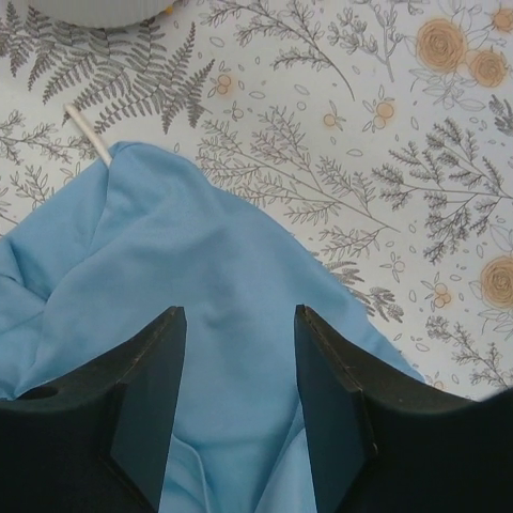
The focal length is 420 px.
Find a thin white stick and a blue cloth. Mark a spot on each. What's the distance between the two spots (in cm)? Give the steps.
Thin white stick: pixel (73, 111), depth ≈ 26.9 cm
Blue cloth: pixel (139, 239), depth ≈ 26.1 cm
Difference across the image ≈ 9.5 cm
Depth difference = 26.9 − 26.1 = 0.8 cm
Total distance = √(difference across the image² + depth difference²) = √(9.5² + 0.8²) = 9.5 cm
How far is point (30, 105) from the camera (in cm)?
27.3
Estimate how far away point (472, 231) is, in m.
0.310
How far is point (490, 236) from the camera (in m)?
0.311
